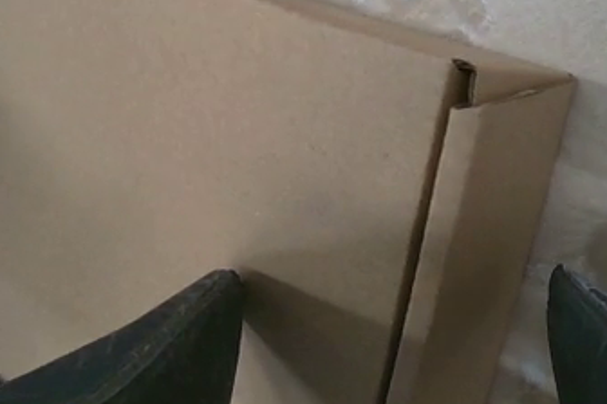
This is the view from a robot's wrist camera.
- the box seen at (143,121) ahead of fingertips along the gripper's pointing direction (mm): 30
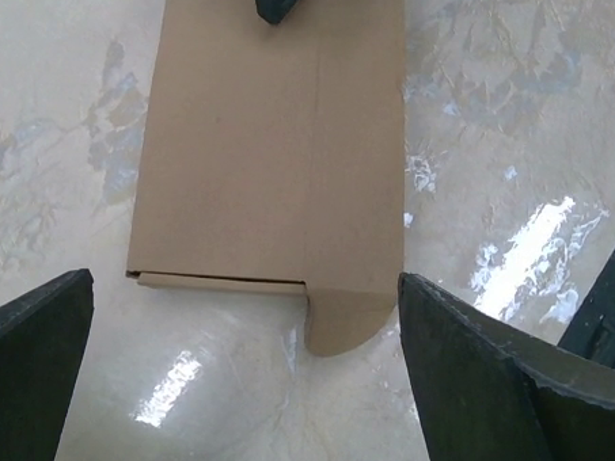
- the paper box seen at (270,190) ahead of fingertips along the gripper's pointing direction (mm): 103
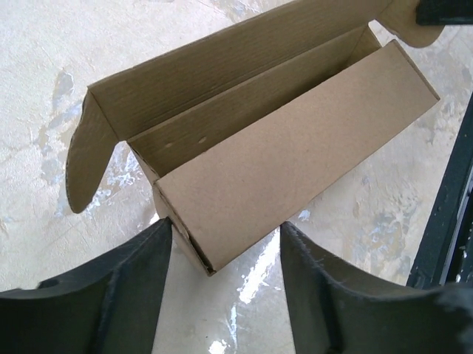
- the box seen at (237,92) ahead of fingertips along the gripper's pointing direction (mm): 59
